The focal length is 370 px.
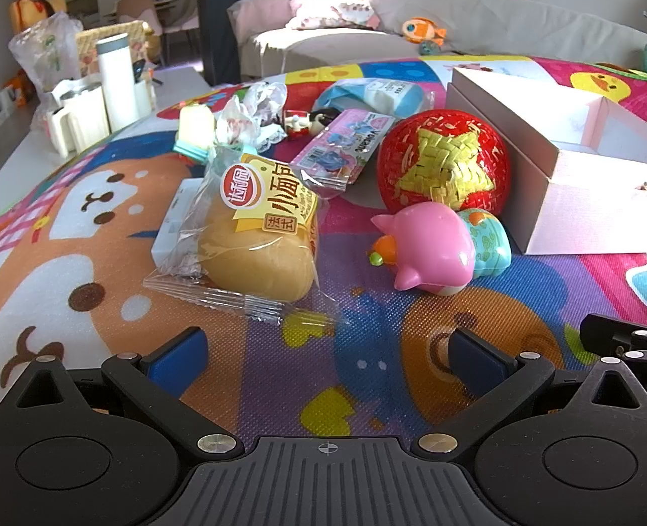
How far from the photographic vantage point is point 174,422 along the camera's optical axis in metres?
0.066

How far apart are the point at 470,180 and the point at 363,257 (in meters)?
0.069

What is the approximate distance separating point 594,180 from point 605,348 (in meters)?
0.090

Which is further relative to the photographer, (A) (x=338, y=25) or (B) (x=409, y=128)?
(A) (x=338, y=25)

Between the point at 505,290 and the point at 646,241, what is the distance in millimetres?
132

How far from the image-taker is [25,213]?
262 mm

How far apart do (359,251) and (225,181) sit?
8.3 centimetres

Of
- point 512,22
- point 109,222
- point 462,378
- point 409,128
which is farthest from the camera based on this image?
point 512,22

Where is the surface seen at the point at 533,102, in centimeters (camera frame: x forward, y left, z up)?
(29.5, -20.2, 15.2)

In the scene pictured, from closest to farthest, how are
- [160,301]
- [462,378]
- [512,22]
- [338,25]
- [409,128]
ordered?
[462,378] → [160,301] → [409,128] → [512,22] → [338,25]

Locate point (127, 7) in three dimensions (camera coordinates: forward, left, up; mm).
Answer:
(2561, 1867, 2367)

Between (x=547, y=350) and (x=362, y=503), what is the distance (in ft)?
0.458

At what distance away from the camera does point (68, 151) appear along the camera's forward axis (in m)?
0.561

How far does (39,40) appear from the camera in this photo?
0.563 meters

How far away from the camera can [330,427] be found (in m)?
0.127

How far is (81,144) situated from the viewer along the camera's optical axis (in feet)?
1.857

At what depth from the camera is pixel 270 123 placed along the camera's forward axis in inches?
11.64

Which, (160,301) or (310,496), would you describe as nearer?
(310,496)

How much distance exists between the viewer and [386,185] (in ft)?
0.667

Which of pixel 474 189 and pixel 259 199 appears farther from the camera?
pixel 474 189

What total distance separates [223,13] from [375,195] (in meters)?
2.208

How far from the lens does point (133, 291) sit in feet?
0.574

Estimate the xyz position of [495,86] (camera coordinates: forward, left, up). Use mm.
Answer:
(291, -158, 161)
